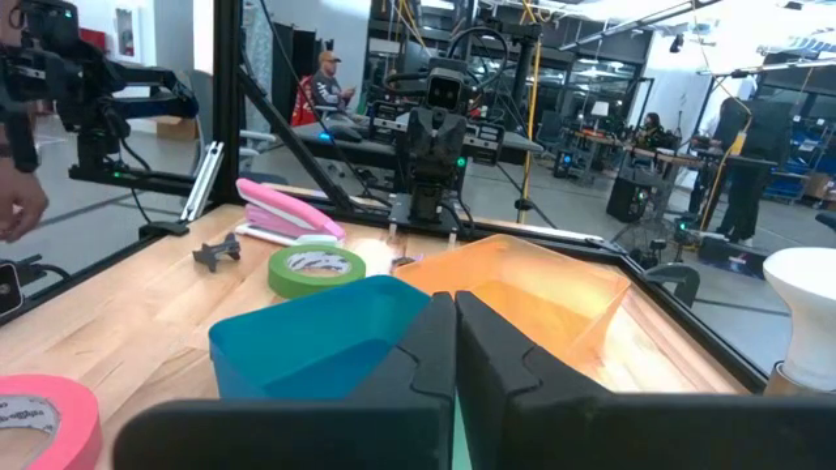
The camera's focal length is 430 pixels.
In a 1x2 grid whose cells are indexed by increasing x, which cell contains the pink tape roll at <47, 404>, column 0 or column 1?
column 0
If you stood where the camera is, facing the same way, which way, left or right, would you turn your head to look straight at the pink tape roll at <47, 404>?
left
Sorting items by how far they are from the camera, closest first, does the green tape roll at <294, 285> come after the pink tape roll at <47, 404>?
yes
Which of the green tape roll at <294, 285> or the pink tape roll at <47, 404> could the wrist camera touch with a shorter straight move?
the pink tape roll
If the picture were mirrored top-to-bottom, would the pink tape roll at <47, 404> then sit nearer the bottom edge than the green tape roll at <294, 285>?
no
